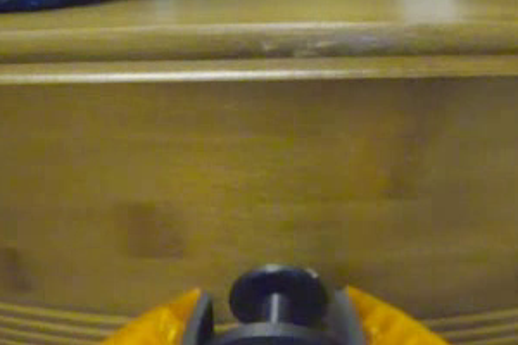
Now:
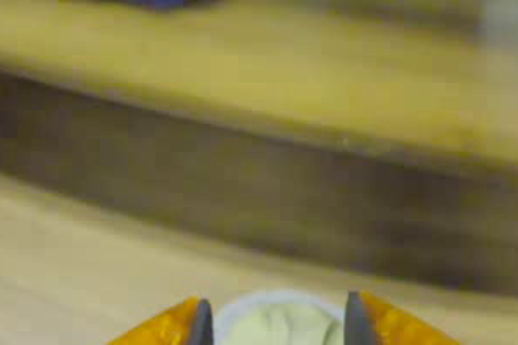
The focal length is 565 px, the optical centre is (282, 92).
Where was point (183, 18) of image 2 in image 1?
[64, 11]
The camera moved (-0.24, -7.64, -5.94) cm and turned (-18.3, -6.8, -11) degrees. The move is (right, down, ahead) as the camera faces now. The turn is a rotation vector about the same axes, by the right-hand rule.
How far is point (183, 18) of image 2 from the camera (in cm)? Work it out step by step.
In image 1: (64, 11)
Lens distortion: too large to triangulate
Depth ≈ 25.6 cm
